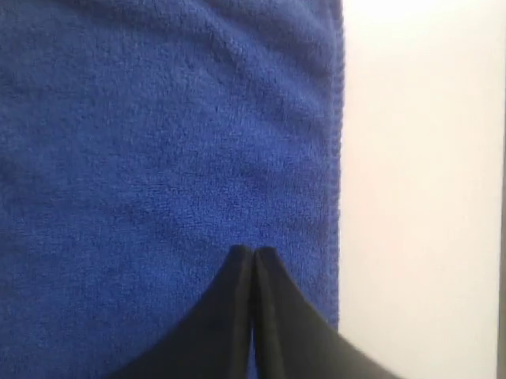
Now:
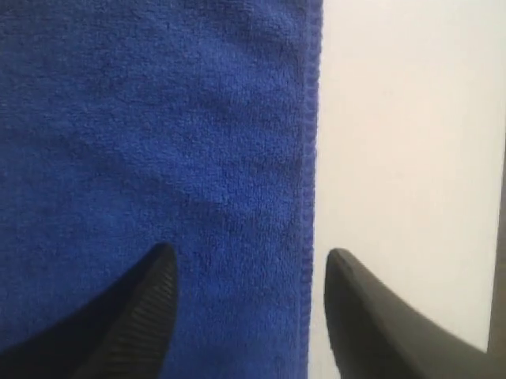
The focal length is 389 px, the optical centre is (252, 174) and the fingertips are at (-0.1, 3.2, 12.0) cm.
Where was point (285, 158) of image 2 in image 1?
[313, 218]
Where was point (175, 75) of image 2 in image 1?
[222, 150]
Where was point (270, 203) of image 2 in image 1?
[301, 259]
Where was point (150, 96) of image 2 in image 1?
[200, 168]
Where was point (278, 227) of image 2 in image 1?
[308, 281]
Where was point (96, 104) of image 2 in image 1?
[155, 176]
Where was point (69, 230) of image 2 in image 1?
[129, 287]
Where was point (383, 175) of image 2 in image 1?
[398, 232]
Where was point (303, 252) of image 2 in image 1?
[330, 303]
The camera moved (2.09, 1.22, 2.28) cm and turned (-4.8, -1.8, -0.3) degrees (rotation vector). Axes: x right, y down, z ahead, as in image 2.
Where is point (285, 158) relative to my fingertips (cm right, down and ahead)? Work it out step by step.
Same point in image 1: (313, 218)
Lens distortion: small
With the camera's turn undone = (313, 218) rotated by (4.8, 1.8, 0.3) degrees = (325, 186)
Parallax in x = 325 − 285 = 40 px
Pixels from centre = 325 − 252 = 73 px
Depth = (focal length × move right − pixels from centre × move ahead) ÷ parallax = (389 × 2.09 − 73 × 2.28) ÷ 40 = (813.01 − 166.44) ÷ 40 = 646.57 ÷ 40 = 16.2 cm
Right of the camera = (x − centre x) × depth ÷ focal length = (285 − 252) × 16.2 ÷ 389 = 1.4 cm
Down from the camera = (y − centre y) × depth ÷ focal length = (158 − 174) × 16.2 ÷ 389 = -0.7 cm
From the fingertips = (right, down, depth) − fingertips = (1.4, -0.7, 16.2) − (-0.1, 3.2, 12.0) = (1.5, -3.9, 4.2) cm
Between the fingers? no
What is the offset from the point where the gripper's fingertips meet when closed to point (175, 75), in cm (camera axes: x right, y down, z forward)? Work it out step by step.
Same point in image 1: (222, 150)
Lens distortion: small
With the camera's turn undone = (222, 150) rotated by (4.8, 1.8, 0.3) degrees = (234, 117)
Parallax in x = 234 − 175 = 59 px
Pixels from centre = 234 − 252 = -18 px
Depth = (focal length × move right − pixels from centre × move ahead) ÷ parallax = (389 × 2.09 − (-18) × 2.28) ÷ 59 = (813.01 − (-41.04)) ÷ 59 = 854.05 ÷ 59 = 14.5 cm
Right of the camera = (x − centre x) × depth ÷ focal length = (175 − 252) × 14.5 ÷ 389 = -2.9 cm
Down from the camera = (y − centre y) × depth ÷ focal length = (75 − 174) × 14.5 ÷ 389 = -3.7 cm
From the fingertips = (right, down, depth) − fingertips = (-2.9, -3.7, 14.5) − (-0.1, 3.2, 12.0) = (-2.8, -6.9, 2.5) cm
Between the fingers? no
